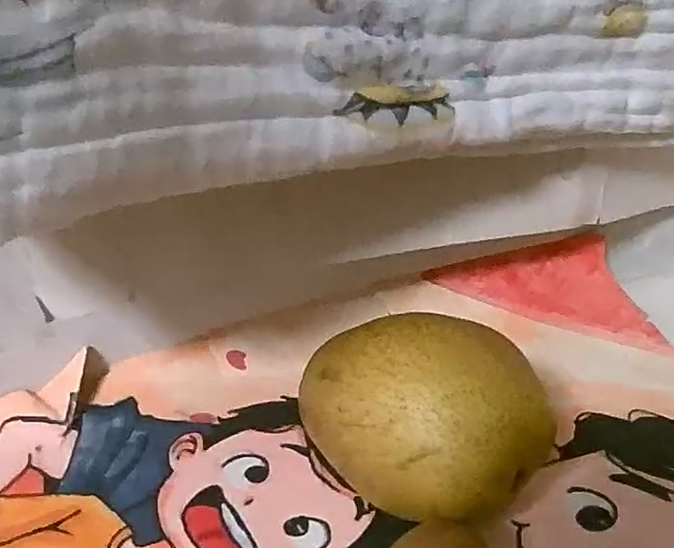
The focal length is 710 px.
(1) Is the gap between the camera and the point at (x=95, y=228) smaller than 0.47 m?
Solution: Yes.
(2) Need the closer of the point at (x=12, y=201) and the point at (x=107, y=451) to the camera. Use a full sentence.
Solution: Of the point at (x=107, y=451) and the point at (x=12, y=201), the one nearer the lens is the point at (x=12, y=201).
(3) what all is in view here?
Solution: A yellowish-green fruit-like item, a sheet printed with cartoon faces, and a white quilted cloth with printed pictures.
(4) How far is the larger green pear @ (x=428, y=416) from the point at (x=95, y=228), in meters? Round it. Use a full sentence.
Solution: The real-world distance between the larger green pear @ (x=428, y=416) and the point at (x=95, y=228) is approximately 0.11 m.
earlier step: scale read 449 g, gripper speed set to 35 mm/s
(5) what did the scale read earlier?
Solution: The scale read 449 g.
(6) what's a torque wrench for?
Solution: It tightens a bolt or nut to a set torque.
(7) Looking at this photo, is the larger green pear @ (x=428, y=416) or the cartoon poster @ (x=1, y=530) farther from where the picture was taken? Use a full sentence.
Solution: Of the larger green pear @ (x=428, y=416) and the cartoon poster @ (x=1, y=530), the one farther from the camera is the cartoon poster.
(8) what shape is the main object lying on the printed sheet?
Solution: It's a rounded, slightly lopsided oval.
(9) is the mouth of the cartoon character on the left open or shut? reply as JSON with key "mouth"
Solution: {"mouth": "open"}
